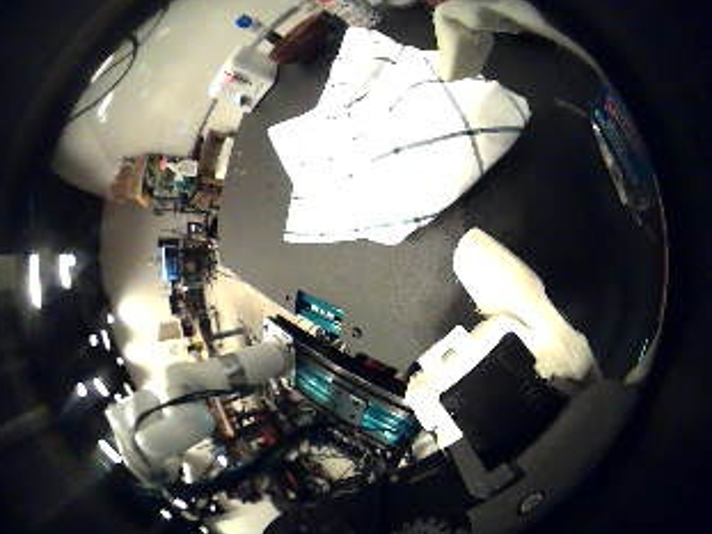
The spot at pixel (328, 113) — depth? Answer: approx. 17.4 centimetres
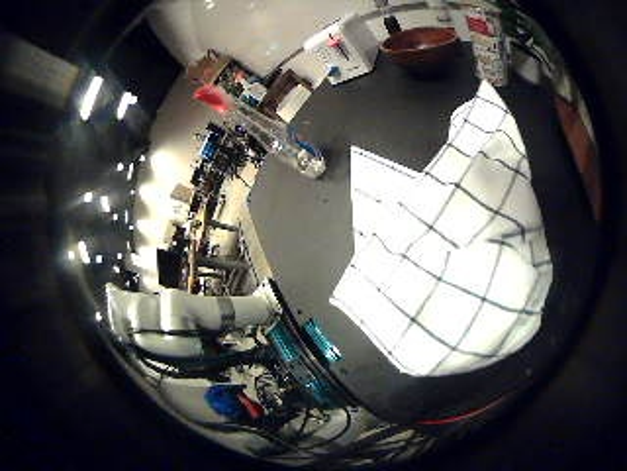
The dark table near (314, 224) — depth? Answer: approx. 28.7 centimetres
